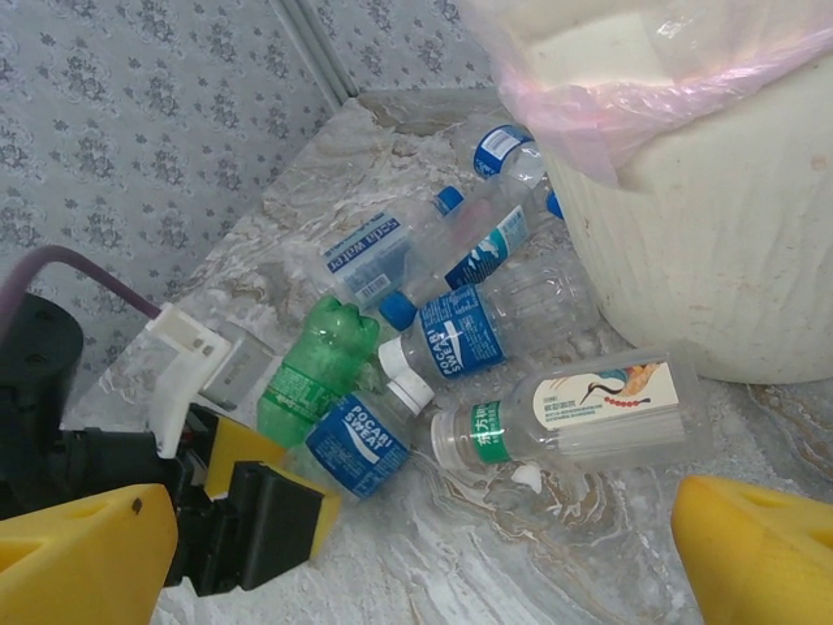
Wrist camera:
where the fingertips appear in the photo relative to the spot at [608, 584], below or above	above
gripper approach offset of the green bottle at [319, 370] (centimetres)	27
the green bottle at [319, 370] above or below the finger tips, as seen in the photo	above
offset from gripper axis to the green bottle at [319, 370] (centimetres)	left: 8, then down: 14
